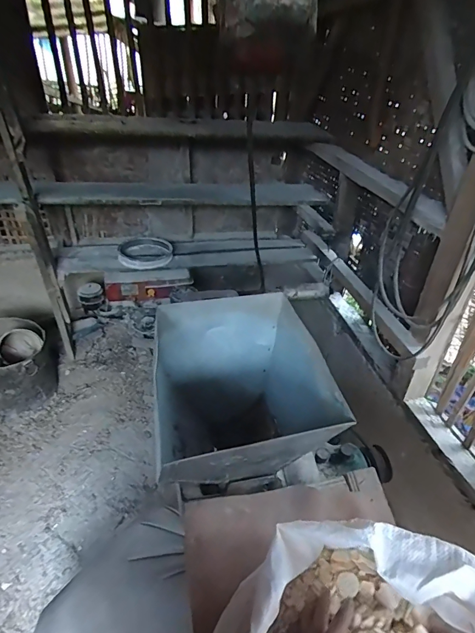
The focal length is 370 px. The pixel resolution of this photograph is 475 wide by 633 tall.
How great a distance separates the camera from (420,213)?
109.6 centimetres

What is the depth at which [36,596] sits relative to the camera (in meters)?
1.149

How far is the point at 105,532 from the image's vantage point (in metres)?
1.325

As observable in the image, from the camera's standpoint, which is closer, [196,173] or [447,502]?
[447,502]

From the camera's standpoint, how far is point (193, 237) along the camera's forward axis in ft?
7.197

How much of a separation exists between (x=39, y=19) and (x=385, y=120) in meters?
1.284

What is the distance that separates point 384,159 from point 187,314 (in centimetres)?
106.8

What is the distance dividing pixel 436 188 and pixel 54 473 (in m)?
1.678

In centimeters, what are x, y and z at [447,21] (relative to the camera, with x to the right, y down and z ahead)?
(53.8, -75.7, 94.7)

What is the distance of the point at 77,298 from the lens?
1.882 metres

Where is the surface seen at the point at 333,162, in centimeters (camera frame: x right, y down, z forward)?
(37.5, -60.5, 144.7)

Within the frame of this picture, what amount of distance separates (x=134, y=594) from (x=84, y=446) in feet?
2.896

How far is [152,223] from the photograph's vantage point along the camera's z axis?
6.856 ft

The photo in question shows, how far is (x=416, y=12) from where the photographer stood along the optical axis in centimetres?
101.9

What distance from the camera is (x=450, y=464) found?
3.675ft

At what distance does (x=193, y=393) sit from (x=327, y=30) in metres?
1.589

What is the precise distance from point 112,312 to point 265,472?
1.591m

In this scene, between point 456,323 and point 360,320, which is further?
point 360,320

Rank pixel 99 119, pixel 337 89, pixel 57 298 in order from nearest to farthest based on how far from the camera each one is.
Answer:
pixel 99 119 → pixel 337 89 → pixel 57 298

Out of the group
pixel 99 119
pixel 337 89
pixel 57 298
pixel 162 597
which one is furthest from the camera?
pixel 57 298

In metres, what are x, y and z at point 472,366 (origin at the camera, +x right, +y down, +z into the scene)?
(0.695, 0.147, 1.092)

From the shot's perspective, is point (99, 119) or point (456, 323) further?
point (99, 119)

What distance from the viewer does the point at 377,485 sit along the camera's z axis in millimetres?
594
